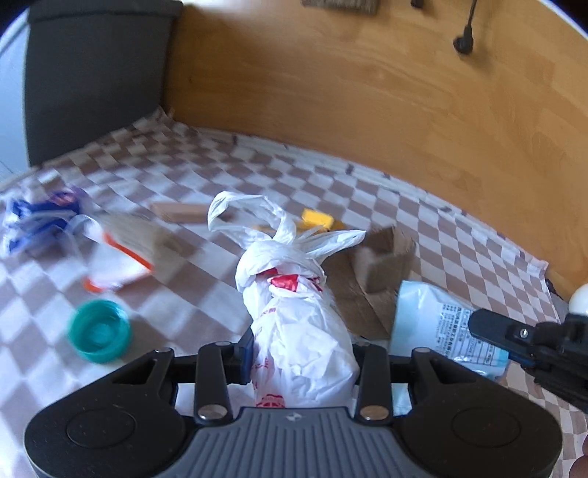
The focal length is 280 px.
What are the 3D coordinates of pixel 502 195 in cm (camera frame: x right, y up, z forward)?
(38.8, 13.6, 38.7)

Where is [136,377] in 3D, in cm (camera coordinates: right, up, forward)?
(-5.2, -3.7, 7.5)

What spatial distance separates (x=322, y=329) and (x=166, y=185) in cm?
34.2

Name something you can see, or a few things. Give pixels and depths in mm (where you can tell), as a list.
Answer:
- checked cloth (422, 221): 424 mm
- teal bottle cap (99, 331): 166 mm
- knotted white plastic bag (294, 313): 118 mm
- yellow box (317, 219)

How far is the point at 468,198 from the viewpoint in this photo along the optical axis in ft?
1.384

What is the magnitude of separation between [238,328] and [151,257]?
99 millimetres

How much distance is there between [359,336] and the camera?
0.744 feet

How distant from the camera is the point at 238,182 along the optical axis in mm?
394

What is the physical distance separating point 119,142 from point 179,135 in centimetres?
13.7

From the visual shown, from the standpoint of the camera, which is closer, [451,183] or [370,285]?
[370,285]

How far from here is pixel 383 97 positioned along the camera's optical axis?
386mm

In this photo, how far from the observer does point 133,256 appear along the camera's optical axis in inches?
7.74

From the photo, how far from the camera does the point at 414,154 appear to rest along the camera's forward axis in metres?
0.424

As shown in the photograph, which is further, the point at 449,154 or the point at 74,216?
the point at 449,154

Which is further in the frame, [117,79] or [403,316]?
[117,79]

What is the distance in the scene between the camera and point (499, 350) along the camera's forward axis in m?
0.121

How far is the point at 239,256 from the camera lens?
27.3 cm

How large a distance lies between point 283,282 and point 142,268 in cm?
13.1
